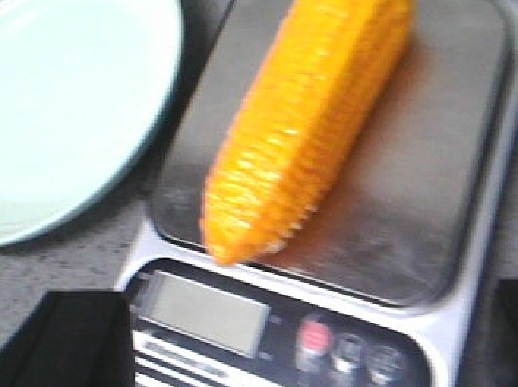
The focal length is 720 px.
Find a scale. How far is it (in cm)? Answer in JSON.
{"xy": [324, 345], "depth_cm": 28.7}
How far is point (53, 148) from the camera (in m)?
0.39
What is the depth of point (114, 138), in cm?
37.8
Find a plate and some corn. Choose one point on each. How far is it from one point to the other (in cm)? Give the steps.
Plate: at (22, 92), depth ≈ 41.8 cm
Corn: at (344, 34), depth ≈ 27.6 cm
Gap in the image plane ≈ 17.6 cm
Depth gap = 41.8 − 27.6 = 14.2 cm
Total distance = √(gap in the image plane² + depth gap²) = √(17.6² + 14.2²) = 22.6 cm
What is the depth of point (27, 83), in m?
0.42
